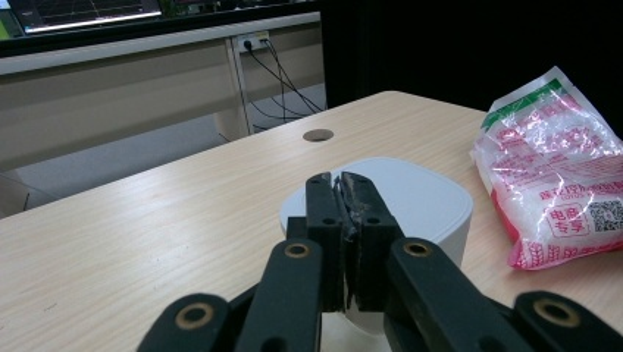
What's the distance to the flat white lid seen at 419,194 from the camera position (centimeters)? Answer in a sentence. The depth at the flat white lid seen at 419,194 is 15.8 centimetres.
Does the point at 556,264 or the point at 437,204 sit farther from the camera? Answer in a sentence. Of the point at 556,264 and the point at 437,204, the one farther from the camera is the point at 556,264.
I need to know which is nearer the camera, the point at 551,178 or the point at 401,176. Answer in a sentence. Weighing the point at 551,178 against the point at 401,176 for camera distance, the nearer is the point at 401,176.
